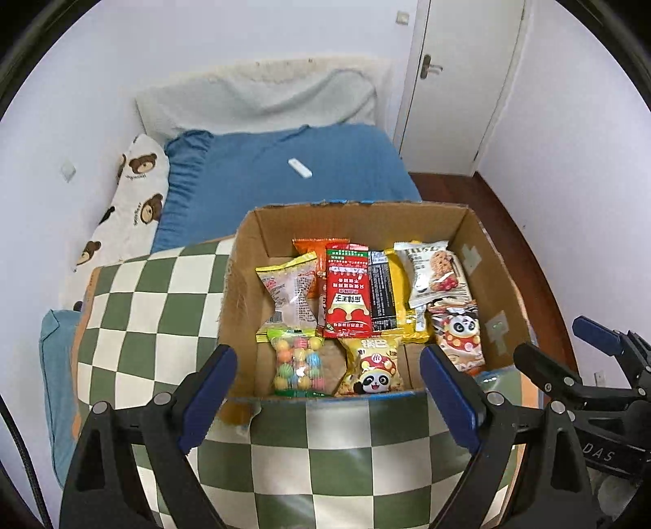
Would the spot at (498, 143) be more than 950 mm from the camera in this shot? Yes.
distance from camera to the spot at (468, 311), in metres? I'd say 0.294 m.
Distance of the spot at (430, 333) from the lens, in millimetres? It's roughly 305 mm from the lens.
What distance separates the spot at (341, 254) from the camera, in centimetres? I'd estimate 34.3 cm.
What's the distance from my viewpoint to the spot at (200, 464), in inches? Maybe 9.0 in.
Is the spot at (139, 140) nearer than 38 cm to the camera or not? No.
